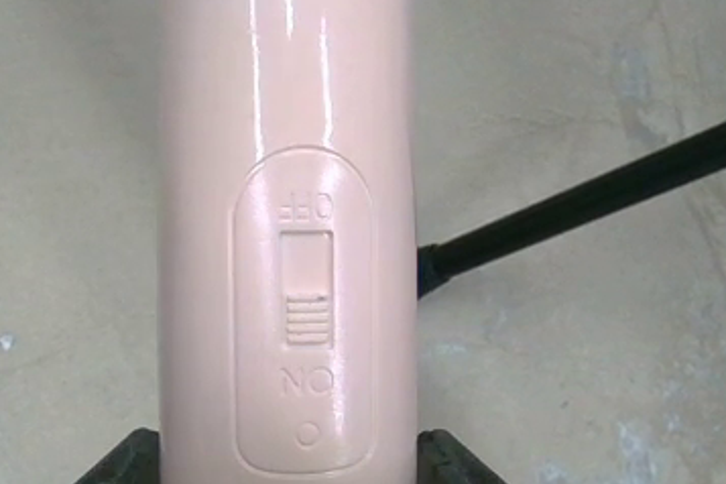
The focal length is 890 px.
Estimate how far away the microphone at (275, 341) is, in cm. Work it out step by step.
Actual span ≈ 3.1 cm
Endpoints: (161, 341), (413, 341)
Span in the image = 413 − 161 = 252 px
Distance from the camera = focal length × actual span ÷ span in the image = 890 × 3.1 ÷ 252 = 10.9 cm
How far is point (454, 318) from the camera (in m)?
0.349
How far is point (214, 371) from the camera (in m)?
0.106
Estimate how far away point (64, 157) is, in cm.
31.4
